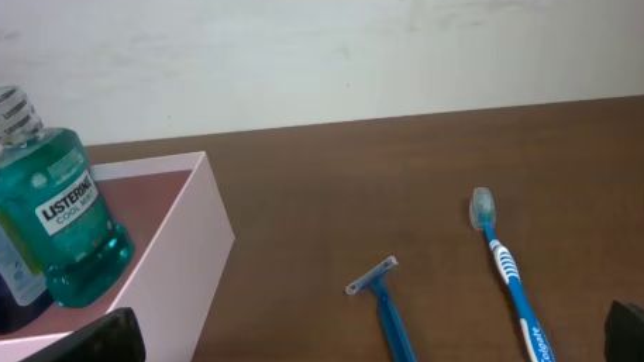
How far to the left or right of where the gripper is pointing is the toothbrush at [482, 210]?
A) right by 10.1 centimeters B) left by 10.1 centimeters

A

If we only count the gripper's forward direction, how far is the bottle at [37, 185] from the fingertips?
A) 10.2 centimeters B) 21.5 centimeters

B

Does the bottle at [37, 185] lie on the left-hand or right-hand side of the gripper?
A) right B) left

B

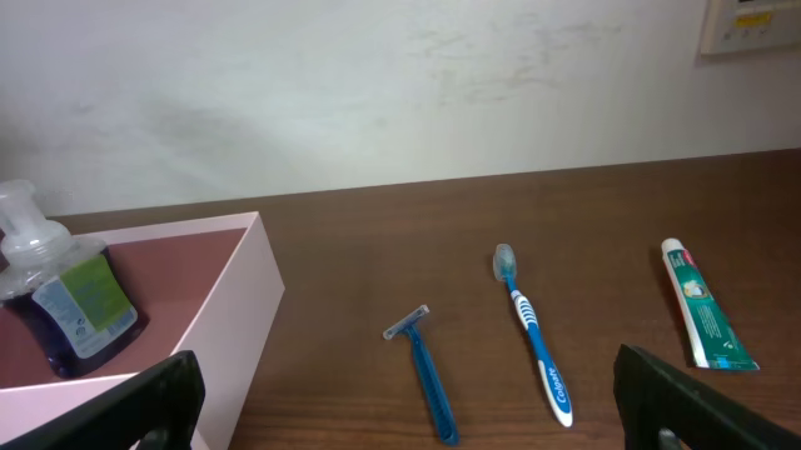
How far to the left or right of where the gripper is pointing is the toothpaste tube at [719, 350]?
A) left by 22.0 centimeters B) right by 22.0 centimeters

B

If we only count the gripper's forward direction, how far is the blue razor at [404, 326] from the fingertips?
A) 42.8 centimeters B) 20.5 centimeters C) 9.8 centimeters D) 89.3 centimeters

B

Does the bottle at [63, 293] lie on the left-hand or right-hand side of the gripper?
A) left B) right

A

